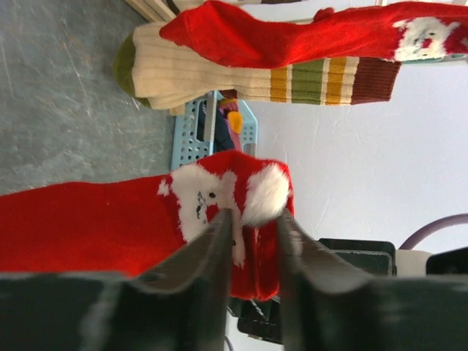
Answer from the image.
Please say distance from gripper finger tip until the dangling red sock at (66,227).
10.4 cm

